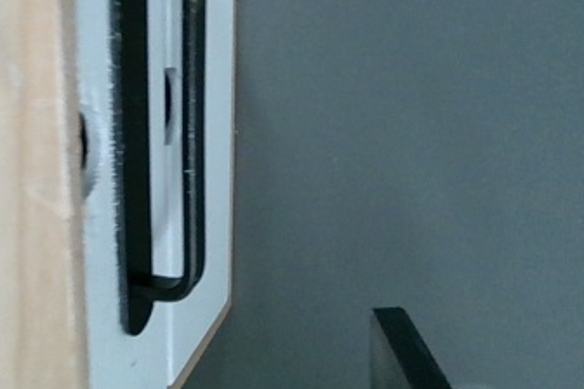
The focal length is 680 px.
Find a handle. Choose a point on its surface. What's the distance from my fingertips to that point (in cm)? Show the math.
Where the fingertips would meet: at (176, 354), depth ~ 16.4 cm
Handle: at (146, 287), depth ~ 31.1 cm
Ahead = object depth - fingertip depth = 31.1 - 16.4 = 14.7 cm
Right of the fingertips ~ -2.3 cm
Down from the fingertips ~ 2.5 cm
Total distance = sqrt(ahead**2 + right**2 + down**2) = sqrt(14.7**2 + (-2.3)**2 + 2.5**2) = 15.1 cm
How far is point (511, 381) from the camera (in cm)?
42.7
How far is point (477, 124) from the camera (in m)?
0.400
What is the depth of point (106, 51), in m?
0.271
